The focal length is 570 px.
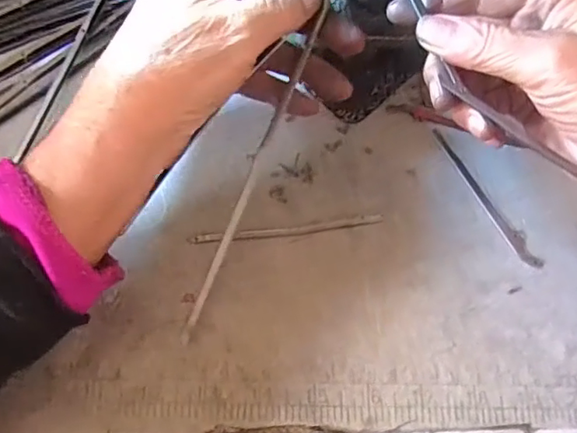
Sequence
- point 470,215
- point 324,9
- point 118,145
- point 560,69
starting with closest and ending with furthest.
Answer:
point 118,145 → point 560,69 → point 324,9 → point 470,215

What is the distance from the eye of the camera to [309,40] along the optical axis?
260 mm

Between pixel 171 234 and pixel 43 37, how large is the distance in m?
0.142

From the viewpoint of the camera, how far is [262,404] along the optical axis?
0.260 meters

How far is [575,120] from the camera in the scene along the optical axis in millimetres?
228

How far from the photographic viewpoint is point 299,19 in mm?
244

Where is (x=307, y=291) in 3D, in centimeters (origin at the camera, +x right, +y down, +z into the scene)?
(0.9, 3.7, 28.0)

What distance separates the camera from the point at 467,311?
281 millimetres

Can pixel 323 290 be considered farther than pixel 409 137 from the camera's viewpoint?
No

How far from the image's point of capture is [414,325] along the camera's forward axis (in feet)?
0.911

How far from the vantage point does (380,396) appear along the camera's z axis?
0.266 metres

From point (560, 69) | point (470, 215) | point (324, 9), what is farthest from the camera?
point (470, 215)

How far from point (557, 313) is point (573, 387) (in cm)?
3.5

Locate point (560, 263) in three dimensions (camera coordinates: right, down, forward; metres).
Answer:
(0.139, 0.024, 0.294)

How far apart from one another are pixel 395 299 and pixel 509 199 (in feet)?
0.282

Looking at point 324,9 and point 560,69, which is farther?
point 324,9

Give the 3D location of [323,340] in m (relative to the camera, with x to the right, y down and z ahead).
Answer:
(0.017, 0.059, 0.273)

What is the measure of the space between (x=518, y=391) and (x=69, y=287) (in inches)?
8.17

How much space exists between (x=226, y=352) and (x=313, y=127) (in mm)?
130

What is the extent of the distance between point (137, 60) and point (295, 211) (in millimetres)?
121

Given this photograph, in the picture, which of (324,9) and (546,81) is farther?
(324,9)

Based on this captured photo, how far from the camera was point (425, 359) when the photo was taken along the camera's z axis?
0.273m

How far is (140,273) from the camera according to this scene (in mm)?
280
